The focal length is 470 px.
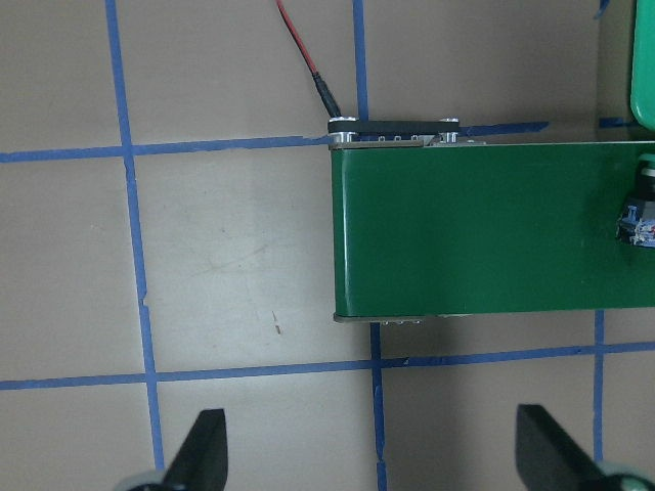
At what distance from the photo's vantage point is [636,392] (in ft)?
1.697

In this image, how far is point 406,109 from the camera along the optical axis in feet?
1.561

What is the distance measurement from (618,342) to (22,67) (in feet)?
2.216

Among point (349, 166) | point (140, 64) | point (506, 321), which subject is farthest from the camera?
point (506, 321)

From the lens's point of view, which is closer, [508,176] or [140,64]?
[508,176]

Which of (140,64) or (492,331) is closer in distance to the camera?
(140,64)

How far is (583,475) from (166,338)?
0.457 metres

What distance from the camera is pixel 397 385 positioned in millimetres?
511

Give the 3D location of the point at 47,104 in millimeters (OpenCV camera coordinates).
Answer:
(-280, -141, 469)

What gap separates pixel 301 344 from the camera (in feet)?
1.655

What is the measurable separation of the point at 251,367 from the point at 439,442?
22.2 centimetres

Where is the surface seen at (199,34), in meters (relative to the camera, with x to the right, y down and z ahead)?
(-0.128, -0.208, 0.463)

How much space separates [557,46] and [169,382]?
20.77 inches

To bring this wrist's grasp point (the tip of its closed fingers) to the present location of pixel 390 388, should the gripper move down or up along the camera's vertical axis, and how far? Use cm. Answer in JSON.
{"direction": "down", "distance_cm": 9.5}

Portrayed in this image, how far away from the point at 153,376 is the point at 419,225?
0.322 meters

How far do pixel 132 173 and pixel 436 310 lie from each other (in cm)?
32.7

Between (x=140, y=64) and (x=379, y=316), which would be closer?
(x=379, y=316)

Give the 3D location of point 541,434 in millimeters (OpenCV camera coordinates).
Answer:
(56, 50, 126)

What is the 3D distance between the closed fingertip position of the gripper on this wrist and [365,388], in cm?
36.4

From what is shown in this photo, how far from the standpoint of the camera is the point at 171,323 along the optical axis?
499 millimetres

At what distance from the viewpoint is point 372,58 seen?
1.539 ft

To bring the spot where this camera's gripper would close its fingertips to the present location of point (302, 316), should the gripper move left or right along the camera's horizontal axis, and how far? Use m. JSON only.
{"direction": "left", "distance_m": 0.042}

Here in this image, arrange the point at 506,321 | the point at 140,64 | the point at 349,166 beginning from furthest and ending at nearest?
the point at 506,321, the point at 140,64, the point at 349,166

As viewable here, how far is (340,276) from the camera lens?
42.4 centimetres

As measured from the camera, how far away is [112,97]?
46.9 centimetres

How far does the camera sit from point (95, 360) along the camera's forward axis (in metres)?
0.502

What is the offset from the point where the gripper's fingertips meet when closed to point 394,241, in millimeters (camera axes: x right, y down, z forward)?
(44, -62, 260)
